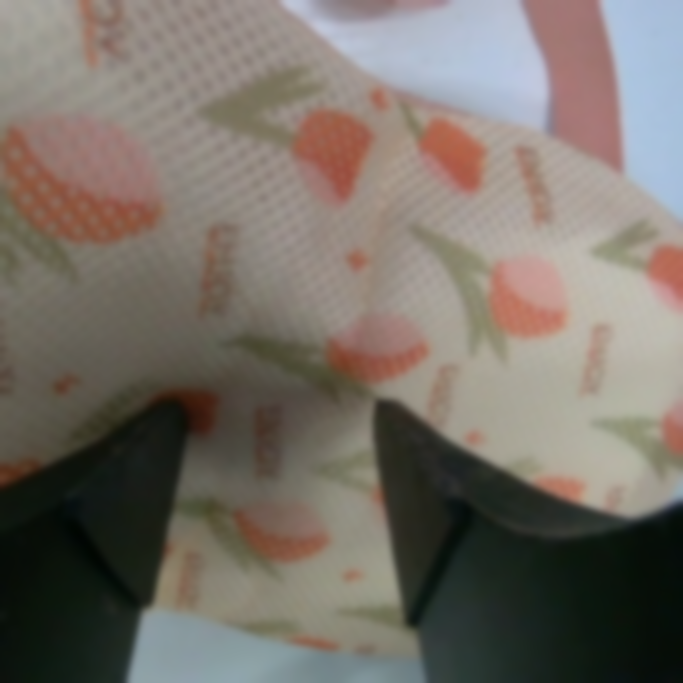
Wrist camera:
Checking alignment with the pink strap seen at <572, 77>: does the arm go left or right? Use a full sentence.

To line up with the pink strap seen at <572, 77>, the gripper must shift right.

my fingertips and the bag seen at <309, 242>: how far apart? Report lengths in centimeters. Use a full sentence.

The distance separating the bag seen at <309, 242> from the fingertips is 4.6cm.

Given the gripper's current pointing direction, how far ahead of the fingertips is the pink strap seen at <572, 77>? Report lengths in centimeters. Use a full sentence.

Along the tool axis, the pink strap seen at <572, 77> sits beyond the tool tip by 9.9cm.

